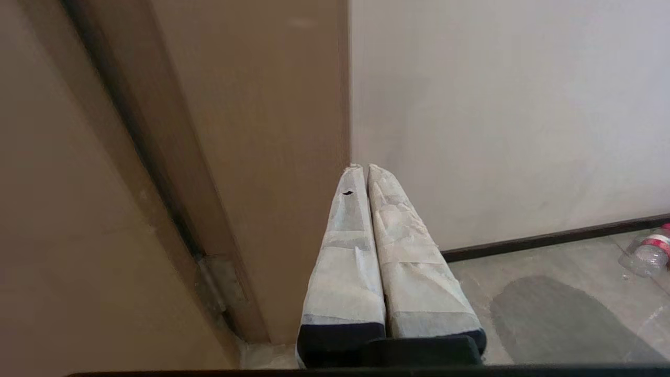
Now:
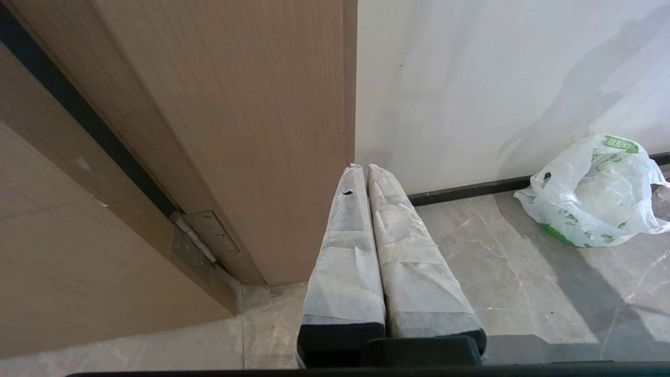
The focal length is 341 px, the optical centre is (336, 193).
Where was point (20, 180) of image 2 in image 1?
[98, 203]
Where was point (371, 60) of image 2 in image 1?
[365, 133]
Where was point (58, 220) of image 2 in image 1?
[112, 243]
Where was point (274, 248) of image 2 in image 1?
[280, 296]
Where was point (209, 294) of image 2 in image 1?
[218, 339]
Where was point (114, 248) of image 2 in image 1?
[148, 276]
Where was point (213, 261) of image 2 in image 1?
[223, 310]
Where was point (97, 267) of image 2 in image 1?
[127, 298]
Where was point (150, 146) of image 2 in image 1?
[190, 189]
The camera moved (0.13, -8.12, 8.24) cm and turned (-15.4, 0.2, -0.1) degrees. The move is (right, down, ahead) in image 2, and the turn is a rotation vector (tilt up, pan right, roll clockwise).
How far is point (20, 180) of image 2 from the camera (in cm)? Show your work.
Match in image 1: (98, 203)
Lens distortion: small
Without the rotation = (98, 203) rotated by (15.4, -0.2, 0.1) degrees = (89, 109)
Disparity in y = 109 - 180 = -71 px
Pixels from centre = 109 - 193 = -84 px
Depth = (focal length * move down - pixels from centre * move ahead) / disparity = (341 * (-8.12) - (-84) * 8.24) / (-71) = (-2768.92 - (-692.16)) / (-71) = -2076.76 / (-71) = 29.3 cm
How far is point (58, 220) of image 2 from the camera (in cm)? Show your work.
Match in image 1: (112, 243)
Lens distortion: small
Without the rotation = (112, 243) rotated by (15.4, -0.2, 0.1) degrees = (111, 150)
Disparity in y = 150 - 220 = -70 px
Pixels from centre = 150 - 193 = -43 px
Depth = (focal length * move down - pixels from centre * move ahead) / disparity = (341 * (-8.12) - (-43) * 8.24) / (-70) = (-2768.92 - (-354.32)) / (-70) = -2414.6 / (-70) = 34.5 cm
